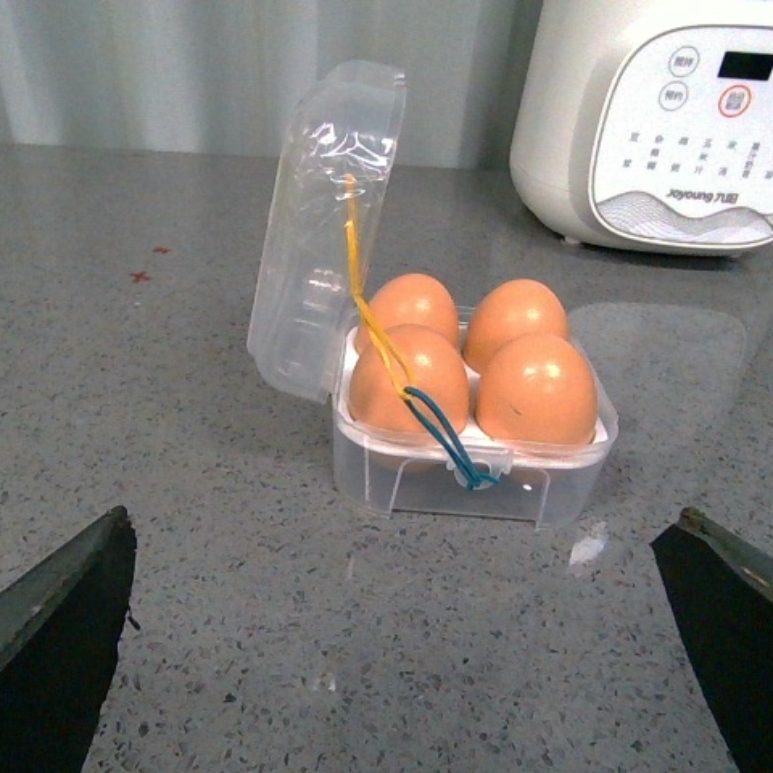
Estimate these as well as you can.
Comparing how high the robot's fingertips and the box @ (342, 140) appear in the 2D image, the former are lower.
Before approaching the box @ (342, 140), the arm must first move 0.8 cm left and 4.3 cm up.
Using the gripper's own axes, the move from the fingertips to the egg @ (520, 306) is 6.4 cm right, 2.7 cm down and 16.1 cm forward.
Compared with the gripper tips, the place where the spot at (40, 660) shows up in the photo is lower.
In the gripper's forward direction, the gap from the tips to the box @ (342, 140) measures 10.5 cm.
